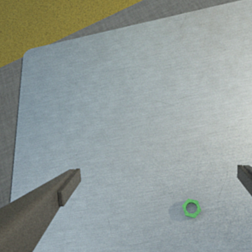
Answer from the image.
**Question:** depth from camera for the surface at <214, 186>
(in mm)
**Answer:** Maybe 309 mm.

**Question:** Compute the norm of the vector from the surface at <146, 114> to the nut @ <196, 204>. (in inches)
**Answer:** Around 5.5 in.

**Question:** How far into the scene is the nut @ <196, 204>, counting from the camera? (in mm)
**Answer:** Close to 297 mm.

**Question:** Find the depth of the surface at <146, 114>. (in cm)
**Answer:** 37.0 cm from the camera.

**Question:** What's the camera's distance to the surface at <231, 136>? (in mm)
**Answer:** I'd estimate 328 mm.

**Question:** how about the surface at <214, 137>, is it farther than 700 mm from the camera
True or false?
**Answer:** false

